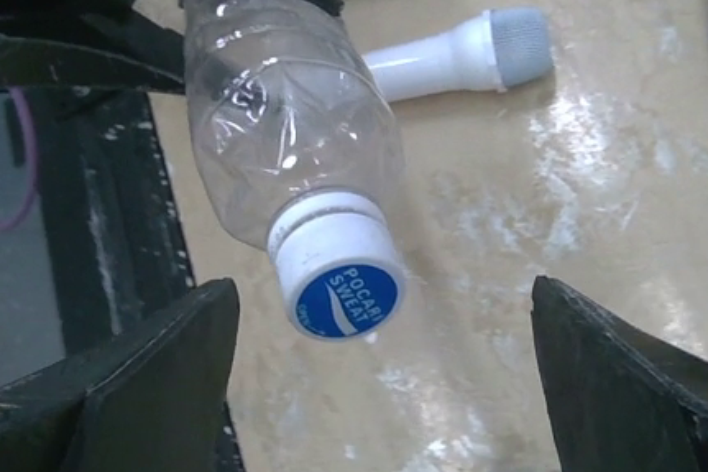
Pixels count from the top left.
1. Comparing closeness to the camera, which of these claims is a mistake: the round white cap near column 332, row 252 is nearer or the white microphone is nearer?
the white microphone is nearer
2. To reach the white microphone starting at the bottle near column 296, row 137, which would be the wrong way to move in the image, right or left?
left
3. Which wording, closer to or farther from, turns 'the white microphone is ___ the lens than the round white cap near column 332, row 252' into an incorrect statement?
closer to
4. After a 180-degree roll of the camera about its lens axis, is the white microphone pictured to the left or right of the round white cap near column 332, row 252?
left
